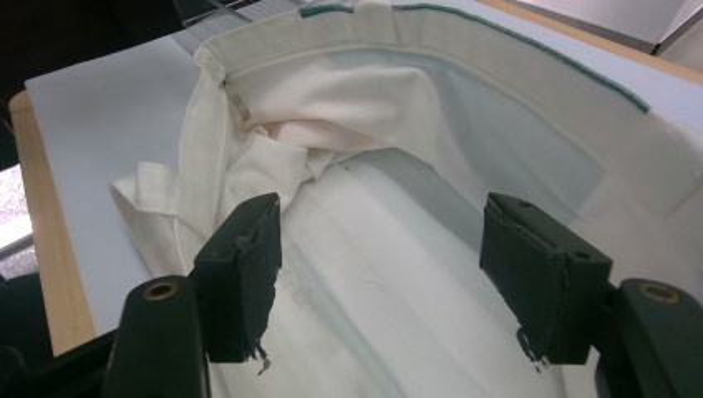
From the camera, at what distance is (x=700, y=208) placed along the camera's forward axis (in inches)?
4.59

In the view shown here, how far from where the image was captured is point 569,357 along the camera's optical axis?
0.071m

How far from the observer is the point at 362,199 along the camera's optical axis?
265 mm

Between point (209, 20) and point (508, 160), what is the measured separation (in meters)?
0.436

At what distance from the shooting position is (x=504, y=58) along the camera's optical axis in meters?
0.178

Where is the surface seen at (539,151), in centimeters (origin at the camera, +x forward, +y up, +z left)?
(18.6, 2.4, -9.8)

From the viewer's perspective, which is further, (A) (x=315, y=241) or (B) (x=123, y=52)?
(B) (x=123, y=52)

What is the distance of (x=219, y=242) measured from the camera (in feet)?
0.248

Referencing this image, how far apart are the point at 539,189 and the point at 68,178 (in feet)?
1.190

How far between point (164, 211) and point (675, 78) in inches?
17.10

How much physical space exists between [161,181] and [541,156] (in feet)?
0.622

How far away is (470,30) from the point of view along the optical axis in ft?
0.611

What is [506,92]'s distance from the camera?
0.189 meters

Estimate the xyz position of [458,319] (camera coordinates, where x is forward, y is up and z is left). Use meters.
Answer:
(0.207, -0.069, -0.062)

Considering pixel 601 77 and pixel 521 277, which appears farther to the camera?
pixel 601 77

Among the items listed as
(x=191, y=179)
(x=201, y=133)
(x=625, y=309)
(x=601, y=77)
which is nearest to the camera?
(x=625, y=309)

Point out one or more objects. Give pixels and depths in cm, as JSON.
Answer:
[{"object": "bag", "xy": [431, 166], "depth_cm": 25.1}]

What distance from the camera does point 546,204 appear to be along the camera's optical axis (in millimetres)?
196
